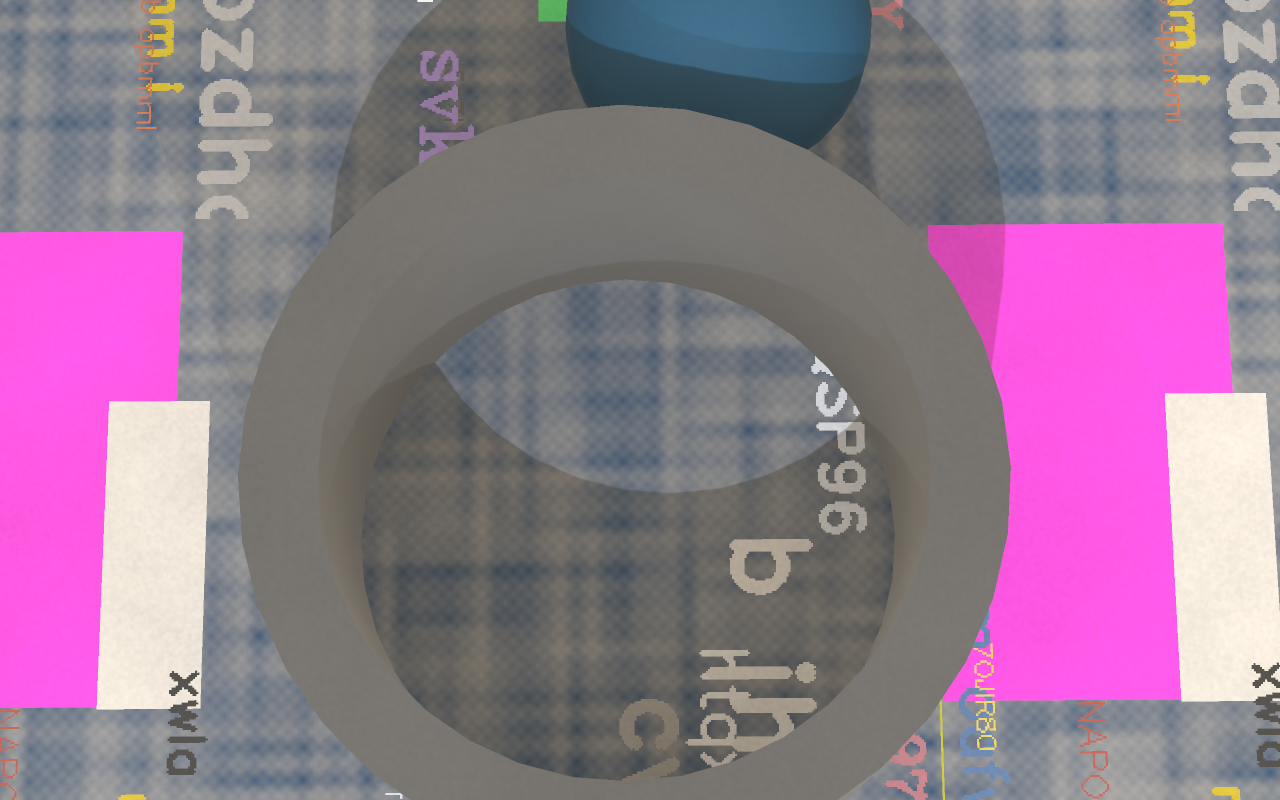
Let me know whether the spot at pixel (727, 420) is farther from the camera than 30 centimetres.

Yes

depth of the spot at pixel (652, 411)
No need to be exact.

36 centimetres

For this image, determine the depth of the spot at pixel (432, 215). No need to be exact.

32 centimetres

